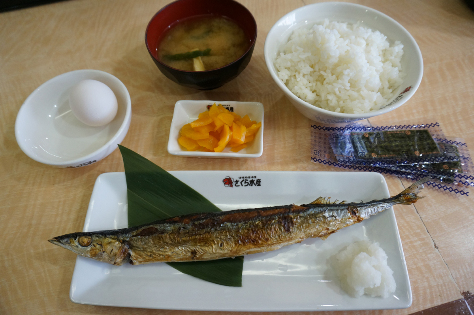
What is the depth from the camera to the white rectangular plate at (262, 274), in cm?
27.2
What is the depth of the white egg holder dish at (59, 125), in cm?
33.5
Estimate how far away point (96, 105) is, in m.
0.317
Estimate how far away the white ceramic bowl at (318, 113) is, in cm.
31.5
